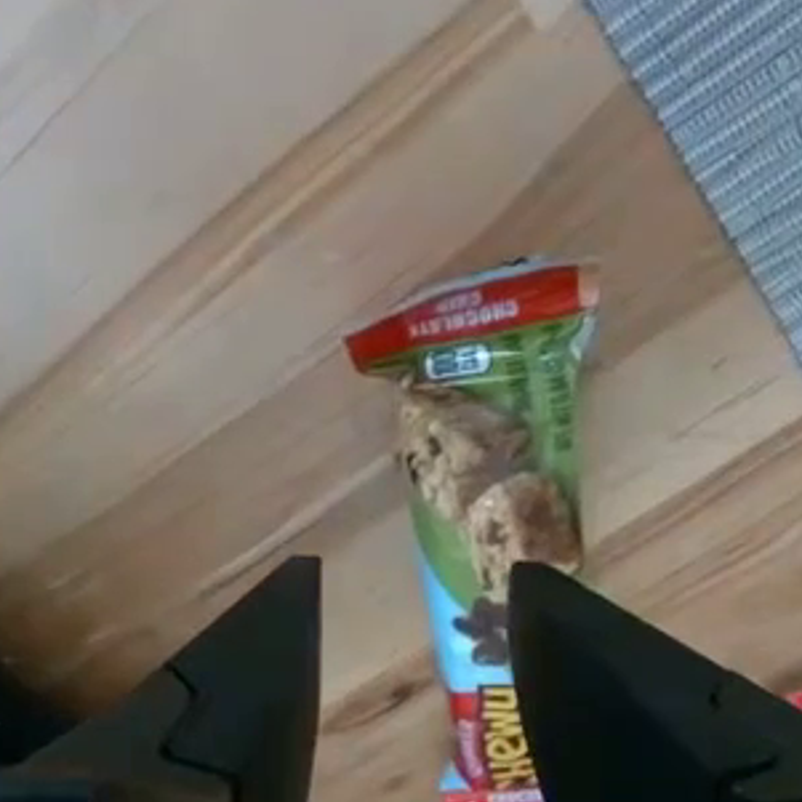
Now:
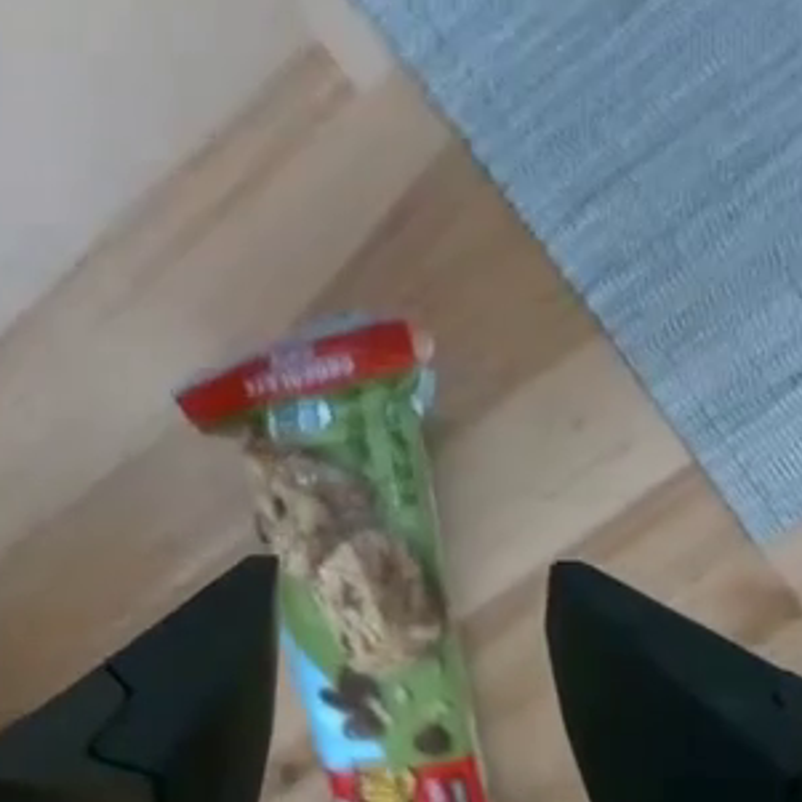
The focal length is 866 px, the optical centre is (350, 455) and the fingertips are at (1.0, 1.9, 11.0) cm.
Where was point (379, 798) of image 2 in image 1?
[500, 717]
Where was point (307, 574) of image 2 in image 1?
[455, 511]
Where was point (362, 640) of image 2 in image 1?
[502, 574]
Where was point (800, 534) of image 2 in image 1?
out of view
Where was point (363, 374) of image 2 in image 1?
[526, 319]
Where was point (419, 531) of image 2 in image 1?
[569, 472]
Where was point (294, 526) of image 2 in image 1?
[446, 465]
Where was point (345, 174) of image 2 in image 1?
[513, 112]
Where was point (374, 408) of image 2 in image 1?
[535, 353]
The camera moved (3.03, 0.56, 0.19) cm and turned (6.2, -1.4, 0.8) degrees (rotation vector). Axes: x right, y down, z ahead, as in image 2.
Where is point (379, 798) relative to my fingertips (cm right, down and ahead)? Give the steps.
In image 1: (500, 717)
Lens distortion: small
Corrected for the turn = (500, 717) rotated by (-6.2, 1.4, -0.8) degrees = (533, 822)
Shift in x = 533 − 379 = 154 px
Pixels from centre = 533 − 350 = 183 px
Depth = (focal length × move right − pixels from centre × move ahead) ÷ shift = (866 × 3.03 − 183 × 0.19) ÷ 154 = (2623.98 − 34.77) ÷ 154 = 2589.21 ÷ 154 = 16.8 cm
Right of the camera = (x − centre x) × depth ÷ focal length = (379 − 350) × 16.8 ÷ 866 = 0.6 cm
Down from the camera = (y − centre y) × depth ÷ focal length = (798 − 455) × 16.8 ÷ 866 = 6.7 cm
Offset = (right, down, depth) − fingertips = (0.6, 6.7, 16.8) − (1.0, 1.9, 11.0) = (-0.4, 4.8, 5.8) cm
Between the fingers? no
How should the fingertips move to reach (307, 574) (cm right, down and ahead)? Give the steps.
In image 1: (455, 511)
Lens distortion: small
Corrected for the turn = (455, 511) rotated by (-6.2, 1.4, -0.8) degrees = (480, 605)
Shift in x = 480 − 307 = 173 px
Pixels from centre = 480 − 350 = 130 px
Depth = (focal length × move right − pixels from centre × move ahead) ÷ shift = (866 × 3.03 − 130 × 0.19) ÷ 173 = (2623.98 − 24.7) ÷ 173 = 2599.28 ÷ 173 = 15.0 cm
Right of the camera = (x − centre x) × depth ÷ focal length = (307 − 350) × 15.0 ÷ 866 = -0.7 cm
Down from the camera = (y − centre y) × depth ÷ focal length = (574 − 455) × 15.0 ÷ 866 = 2.1 cm
Offset = (right, down, depth) − fingertips = (-0.7, 2.1, 15.0) − (1.0, 1.9, 11.0) = (-1.7, 0.2, 4.0) cm
Between the fingers? no
